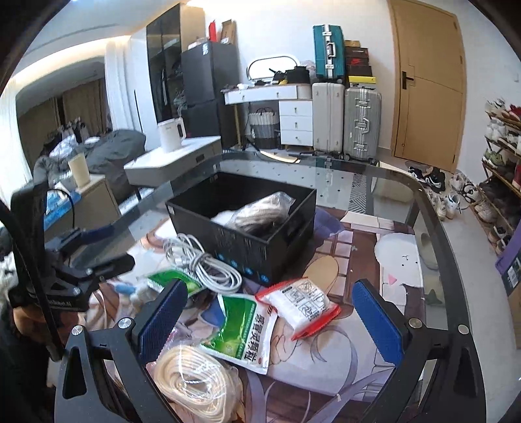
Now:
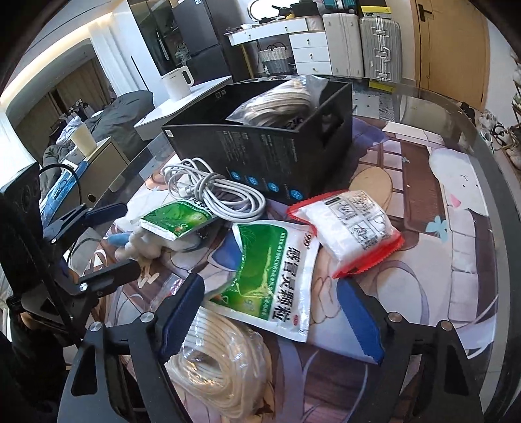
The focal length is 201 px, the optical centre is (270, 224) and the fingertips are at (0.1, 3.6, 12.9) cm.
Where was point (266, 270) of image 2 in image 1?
[241, 328]
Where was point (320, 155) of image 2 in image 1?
[284, 252]
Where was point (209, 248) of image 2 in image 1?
[198, 308]
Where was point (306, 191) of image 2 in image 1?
[271, 278]
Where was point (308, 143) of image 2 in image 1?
[275, 247]
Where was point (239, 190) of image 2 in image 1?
[224, 269]
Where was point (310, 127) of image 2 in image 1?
[278, 237]
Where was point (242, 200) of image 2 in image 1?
[225, 277]
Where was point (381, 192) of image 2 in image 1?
[328, 277]
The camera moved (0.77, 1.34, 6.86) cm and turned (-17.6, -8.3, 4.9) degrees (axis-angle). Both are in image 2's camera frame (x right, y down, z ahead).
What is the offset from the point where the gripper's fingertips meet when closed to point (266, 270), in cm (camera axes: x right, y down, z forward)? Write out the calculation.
Match in image 1: (241, 328)
Lens distortion: too large to triangulate
Depth by eye ~ 12.4 cm
Right of the camera = (x - centre x) * depth / focal length = (266 - 270) * 12.4 / 201 = -0.2 cm
Down from the camera = (y - centre y) * depth / focal length = (270 - 224) * 12.4 / 201 = 2.8 cm
From the fingertips = (right, down, depth) - fingertips = (-0.2, 2.8, 12.4) - (0.1, 3.6, 12.9) = (-0.3, -0.8, -0.5) cm
If I closed now, would that point be between the fingertips? yes
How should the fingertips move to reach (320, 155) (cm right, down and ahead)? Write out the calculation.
Match in image 1: (284, 252)
Lens distortion: too large to triangulate
Depth by eye ~ 14.3 cm
Right of the camera ~ 3.8 cm
Down from the camera ~ -5.3 cm
From the fingertips = (right, down, depth) - fingertips = (3.8, -5.3, 14.3) - (0.1, 3.6, 12.9) = (3.7, -8.9, 1.4) cm
If I closed now, would that point be between the fingertips? no
